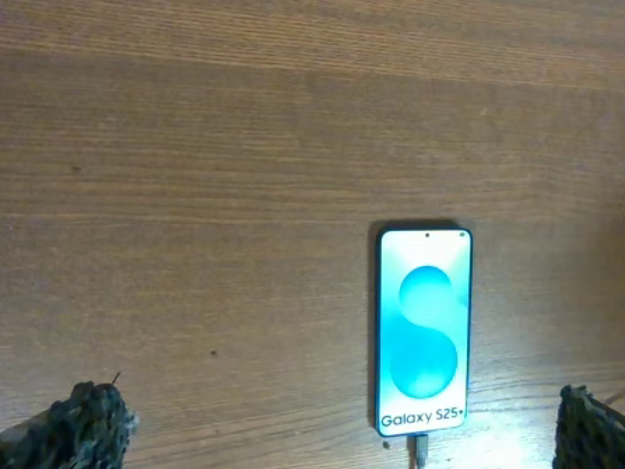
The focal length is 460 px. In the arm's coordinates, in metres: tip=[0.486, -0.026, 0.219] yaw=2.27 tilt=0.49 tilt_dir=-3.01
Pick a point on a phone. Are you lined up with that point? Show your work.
Phone: pixel (425, 256)
Going straight down, the gripper lands at: (258, 285)
Offset right in the image ≈ 0.121 m
Offset up in the image ≈ 0.020 m
Image right, in the arm's axes = (cos(yaw), sin(yaw)) = (cos(2.27), sin(2.27)) = (-0.644, 0.765)
Image up, in the arm's axes = (-sin(yaw), cos(yaw)) = (-0.765, -0.644)
Move = offset right * image right + offset up * image up = 0.121 * (-0.644, 0.765) + 0.020 * (-0.765, -0.644) = (-0.093, 0.080) m
New position = tip + move = (0.486, -0.026) + (-0.093, 0.080) = (0.393, 0.054) m
Distance to move = sqrt((-0.093)^2 + 0.080^2) = 0.123 m
Lined up (within 0.02 m)? 0.123 >= 0.02, so no
